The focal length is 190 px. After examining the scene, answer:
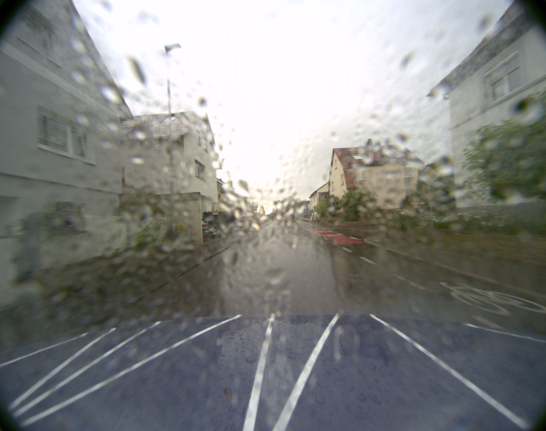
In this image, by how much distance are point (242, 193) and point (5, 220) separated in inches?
1632

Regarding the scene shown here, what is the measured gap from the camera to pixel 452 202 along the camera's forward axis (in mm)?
9676

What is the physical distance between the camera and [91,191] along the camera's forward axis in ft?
21.8

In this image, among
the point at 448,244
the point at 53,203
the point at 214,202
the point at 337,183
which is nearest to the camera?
the point at 53,203

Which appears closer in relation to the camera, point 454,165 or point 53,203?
point 53,203

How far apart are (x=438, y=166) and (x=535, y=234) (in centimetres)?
4169

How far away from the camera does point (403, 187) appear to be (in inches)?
905

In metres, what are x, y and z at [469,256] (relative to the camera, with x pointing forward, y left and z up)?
(6.08, -6.19, -1.22)

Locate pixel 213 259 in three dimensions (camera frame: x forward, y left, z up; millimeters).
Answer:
(7785, 2453, -1703)

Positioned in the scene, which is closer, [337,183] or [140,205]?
[140,205]

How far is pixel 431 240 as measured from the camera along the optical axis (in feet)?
25.0

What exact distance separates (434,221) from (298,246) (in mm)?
6193

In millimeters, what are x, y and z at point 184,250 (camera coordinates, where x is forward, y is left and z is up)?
(8378, 3936, -1425)

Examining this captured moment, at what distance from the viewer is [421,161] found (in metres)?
22.5

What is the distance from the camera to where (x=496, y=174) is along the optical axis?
534 centimetres

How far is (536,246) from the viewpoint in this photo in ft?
14.7

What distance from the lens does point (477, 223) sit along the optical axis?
6441mm

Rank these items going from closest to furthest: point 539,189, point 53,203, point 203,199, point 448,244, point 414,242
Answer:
point 539,189 < point 53,203 < point 448,244 < point 414,242 < point 203,199

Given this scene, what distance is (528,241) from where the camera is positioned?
16.1 feet

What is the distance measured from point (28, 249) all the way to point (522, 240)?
10.9m

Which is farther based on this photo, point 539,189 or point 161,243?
point 161,243

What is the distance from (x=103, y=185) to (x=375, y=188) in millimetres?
24585

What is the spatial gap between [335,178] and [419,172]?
10001mm
